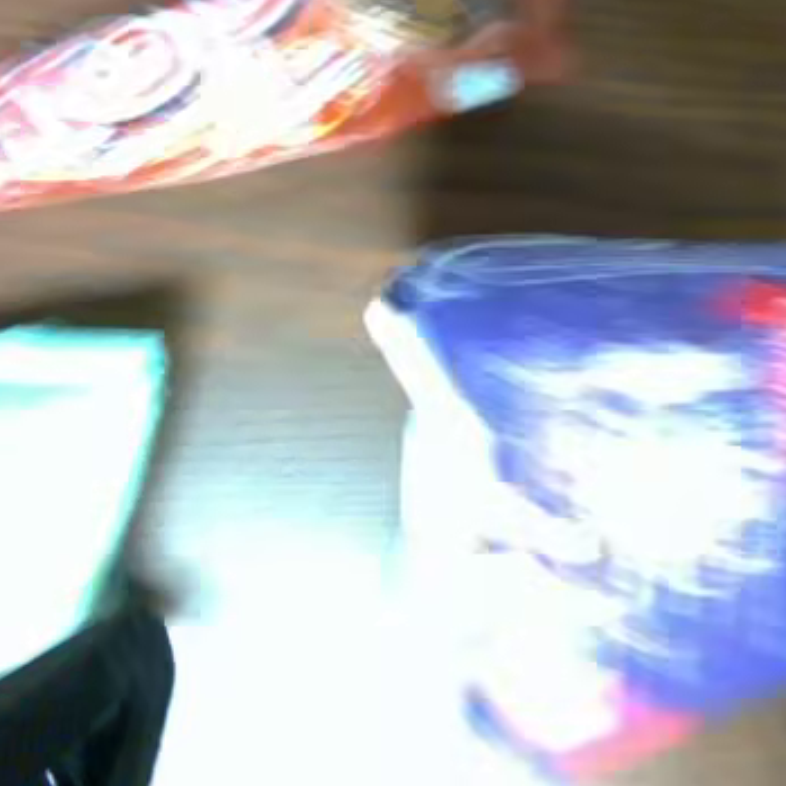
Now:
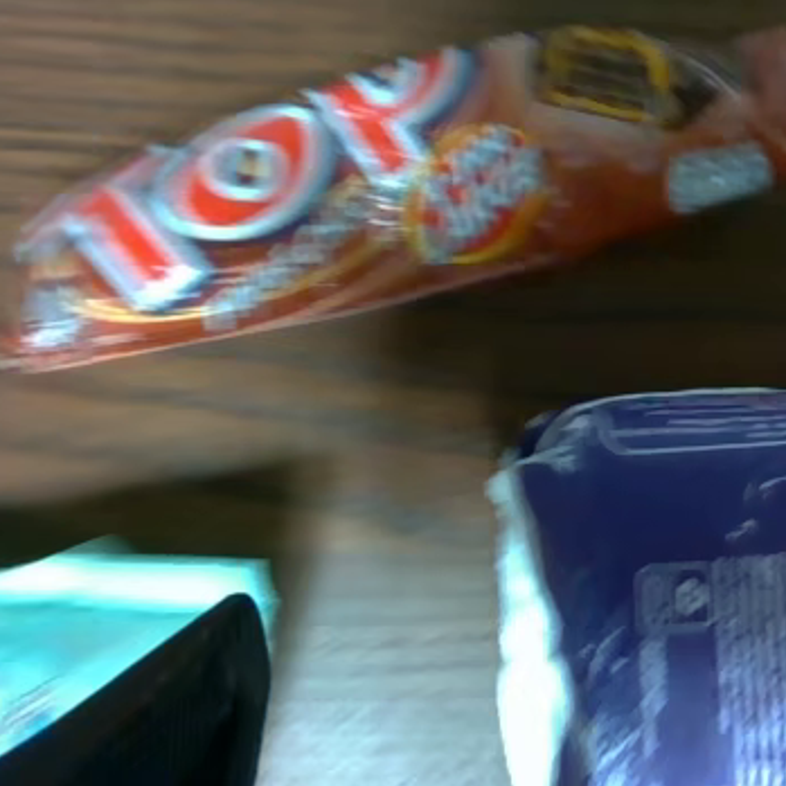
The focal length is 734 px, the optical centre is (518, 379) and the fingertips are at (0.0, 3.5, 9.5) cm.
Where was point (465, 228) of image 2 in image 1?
[297, 117]
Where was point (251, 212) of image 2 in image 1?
[123, 99]
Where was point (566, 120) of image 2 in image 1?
[372, 38]
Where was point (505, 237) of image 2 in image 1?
[328, 125]
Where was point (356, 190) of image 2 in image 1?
[209, 85]
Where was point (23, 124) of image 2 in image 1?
out of view
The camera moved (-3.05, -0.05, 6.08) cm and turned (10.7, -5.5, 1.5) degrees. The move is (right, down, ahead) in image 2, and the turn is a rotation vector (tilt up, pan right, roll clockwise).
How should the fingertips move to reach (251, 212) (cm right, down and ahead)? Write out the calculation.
Match in image 1: (123, 99)
Lens distortion: small
Without the rotation = (123, 99) rotated by (-10.7, 5.5, -1.5) degrees = (221, 264)
Disparity in y = 264 - 212 = 52 px
Pixels from centre = 264 - 379 = -115 px
Depth = (focal length × move down - pixels from centre × move ahead) / disparity = (734 × (-0.05) - (-115) × 6.08) / 52 = (-36.7 - (-699.2)) / 52 = 662.5 / 52 = 12.7 cm
Right of the camera = (x - centre x) × depth / focal length = (251 - 518) × 12.7 / 734 = -4.6 cm
Down from the camera = (y - centre y) × depth / focal length = (212 - 379) × 12.7 / 734 = -2.9 cm
From the fingertips = (right, down, depth) - fingertips = (-4.6, -2.9, 12.7) - (0.0, 3.5, 9.5) = (-4.6, -6.4, 3.2) cm
Would closing now pinch that exact spot? no
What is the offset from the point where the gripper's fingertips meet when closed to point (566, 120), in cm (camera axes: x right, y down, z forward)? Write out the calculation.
Match in image 1: (372, 38)
Lens distortion: small
Without the rotation = (372, 38) rotated by (-10.7, 5.5, -1.5) degrees = (445, 199)
Disparity in x = 445 - 566 = -121 px
Pixels from centre = 445 - 518 = -73 px
Depth = (focal length × move right - pixels from centre × move ahead) / disparity = (734 × (-3.05) - (-73) × 6.08) / (-121) = (-2238.7 - (-443.84)) / (-121) = -1794.86 / (-121) = 14.8 cm
Right of the camera = (x - centre x) × depth / focal length = (566 - 518) × 14.8 / 734 = 1.0 cm
Down from the camera = (y - centre y) × depth / focal length = (120 - 379) × 14.8 / 734 = -5.2 cm
From the fingertips = (right, down, depth) - fingertips = (1.0, -5.2, 14.8) - (0.0, 3.5, 9.5) = (1.0, -8.7, 5.3) cm
Would closing now pinch that exact spot? no
